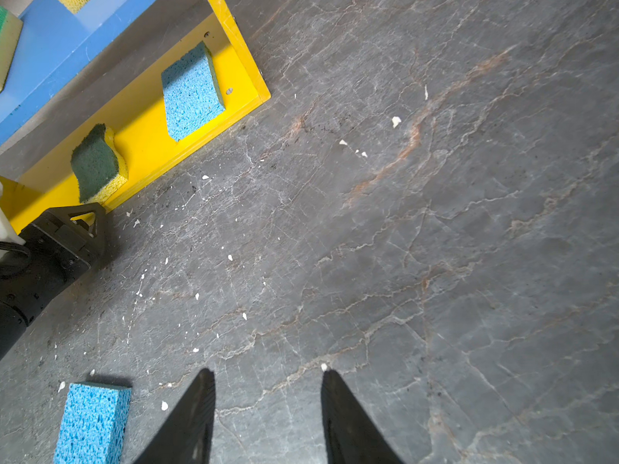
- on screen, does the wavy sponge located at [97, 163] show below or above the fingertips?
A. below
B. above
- B
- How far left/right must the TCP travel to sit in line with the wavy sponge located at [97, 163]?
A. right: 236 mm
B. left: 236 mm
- B
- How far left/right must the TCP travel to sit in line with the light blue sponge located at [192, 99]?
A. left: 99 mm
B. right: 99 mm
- A
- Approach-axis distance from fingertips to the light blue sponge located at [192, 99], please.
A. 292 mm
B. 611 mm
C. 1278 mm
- A
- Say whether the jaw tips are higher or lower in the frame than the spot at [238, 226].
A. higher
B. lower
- B
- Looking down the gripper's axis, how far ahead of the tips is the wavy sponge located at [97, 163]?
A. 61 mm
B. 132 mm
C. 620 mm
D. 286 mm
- D
